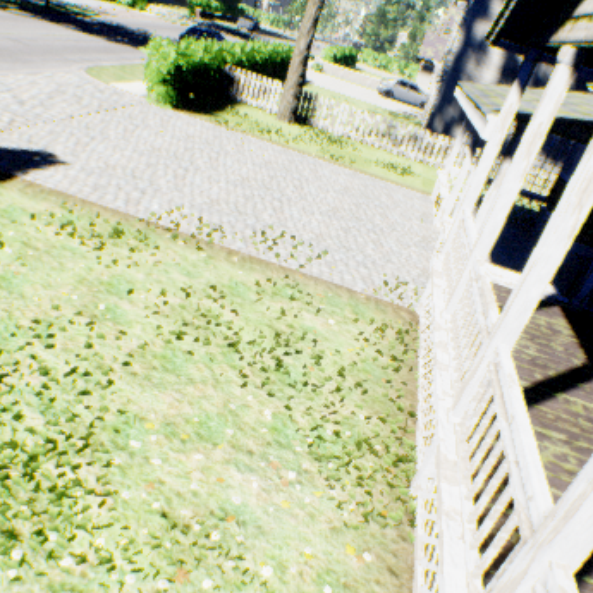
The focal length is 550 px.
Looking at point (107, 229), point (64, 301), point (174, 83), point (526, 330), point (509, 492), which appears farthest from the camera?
point (174, 83)

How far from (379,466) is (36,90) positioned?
1596 cm

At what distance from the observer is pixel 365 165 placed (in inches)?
826

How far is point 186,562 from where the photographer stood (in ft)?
14.5

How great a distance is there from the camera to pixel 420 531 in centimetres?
529

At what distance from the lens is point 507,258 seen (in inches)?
602

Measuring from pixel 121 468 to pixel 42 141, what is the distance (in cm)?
1049

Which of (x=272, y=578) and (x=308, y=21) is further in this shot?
(x=308, y=21)

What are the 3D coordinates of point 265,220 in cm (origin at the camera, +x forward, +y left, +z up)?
(1268, 68, 163)

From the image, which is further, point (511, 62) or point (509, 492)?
point (511, 62)

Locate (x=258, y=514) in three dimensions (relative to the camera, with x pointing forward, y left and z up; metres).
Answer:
(5.10, 0.36, -2.12)

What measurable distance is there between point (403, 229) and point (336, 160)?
20.5 feet

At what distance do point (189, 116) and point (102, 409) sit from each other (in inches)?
639

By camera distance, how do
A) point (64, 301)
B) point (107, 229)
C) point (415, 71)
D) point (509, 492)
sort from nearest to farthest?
point (509, 492) → point (64, 301) → point (107, 229) → point (415, 71)

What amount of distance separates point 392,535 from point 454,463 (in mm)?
1107

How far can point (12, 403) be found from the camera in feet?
18.3

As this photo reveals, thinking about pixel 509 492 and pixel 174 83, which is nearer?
pixel 509 492

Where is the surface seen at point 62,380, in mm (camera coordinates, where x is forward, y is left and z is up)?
(6131, 2611, -966)

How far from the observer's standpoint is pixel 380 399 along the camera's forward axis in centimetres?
745

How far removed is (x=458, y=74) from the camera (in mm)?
28789

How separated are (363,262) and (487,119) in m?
3.78

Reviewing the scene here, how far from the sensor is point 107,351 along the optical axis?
6.83 metres

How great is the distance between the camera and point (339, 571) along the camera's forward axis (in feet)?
15.6
